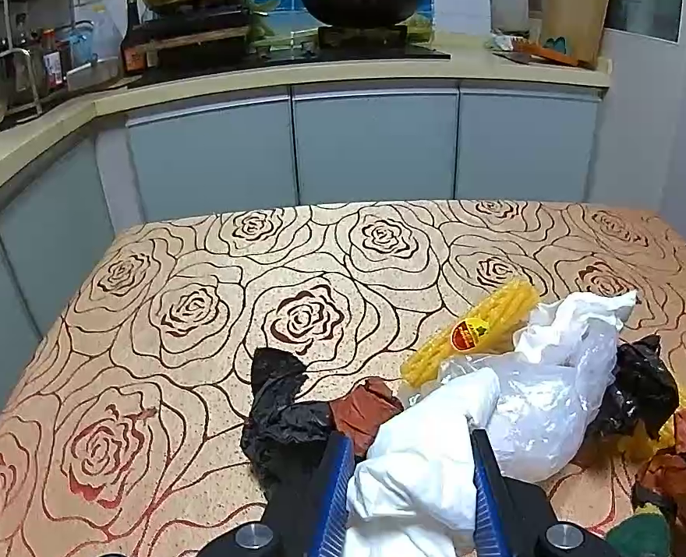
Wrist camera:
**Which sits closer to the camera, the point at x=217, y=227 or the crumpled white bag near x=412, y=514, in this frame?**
the crumpled white bag near x=412, y=514

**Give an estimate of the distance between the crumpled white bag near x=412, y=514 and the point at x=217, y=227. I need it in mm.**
about 450 mm

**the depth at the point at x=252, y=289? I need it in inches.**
about 15.7 in

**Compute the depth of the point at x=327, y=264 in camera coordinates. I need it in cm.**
about 42.5 cm

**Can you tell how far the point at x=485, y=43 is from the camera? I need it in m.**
about 1.406 m

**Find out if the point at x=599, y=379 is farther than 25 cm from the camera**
nope

